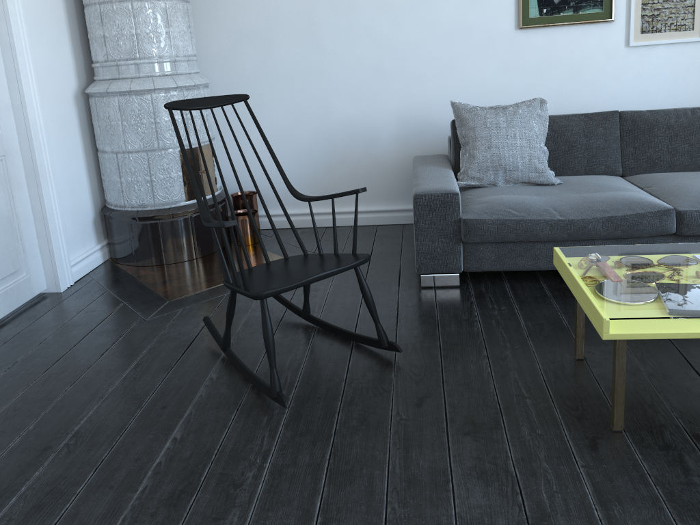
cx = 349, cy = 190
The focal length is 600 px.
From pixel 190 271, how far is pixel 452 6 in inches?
88.0

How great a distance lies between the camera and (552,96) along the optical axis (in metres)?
3.77

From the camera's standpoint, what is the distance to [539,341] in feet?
7.70

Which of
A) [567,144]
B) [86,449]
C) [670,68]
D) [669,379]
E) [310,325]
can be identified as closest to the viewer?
[86,449]

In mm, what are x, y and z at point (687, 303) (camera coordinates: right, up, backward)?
(5458, -1819, -9740)

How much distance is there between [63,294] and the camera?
320cm

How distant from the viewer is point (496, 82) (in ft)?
12.4

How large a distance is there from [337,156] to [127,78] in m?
1.38

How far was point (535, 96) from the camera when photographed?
149 inches

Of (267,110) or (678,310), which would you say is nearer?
(267,110)

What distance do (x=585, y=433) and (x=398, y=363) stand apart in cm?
71

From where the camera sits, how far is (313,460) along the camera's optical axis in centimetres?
175

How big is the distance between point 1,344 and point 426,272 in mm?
1945

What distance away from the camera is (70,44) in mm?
3461

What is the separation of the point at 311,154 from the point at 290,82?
1.60 ft

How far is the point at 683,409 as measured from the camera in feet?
6.12

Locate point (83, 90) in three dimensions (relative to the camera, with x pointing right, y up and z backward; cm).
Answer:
(-159, 60, -358)

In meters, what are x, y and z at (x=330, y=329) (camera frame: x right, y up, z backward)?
(-0.08, -0.58, -2.54)

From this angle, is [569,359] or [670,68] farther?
[670,68]

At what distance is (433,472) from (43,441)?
124 centimetres

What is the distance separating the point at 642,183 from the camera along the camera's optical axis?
10.6ft

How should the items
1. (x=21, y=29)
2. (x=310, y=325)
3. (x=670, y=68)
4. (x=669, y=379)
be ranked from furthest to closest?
(x=670, y=68), (x=21, y=29), (x=310, y=325), (x=669, y=379)

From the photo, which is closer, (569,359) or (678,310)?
(569,359)
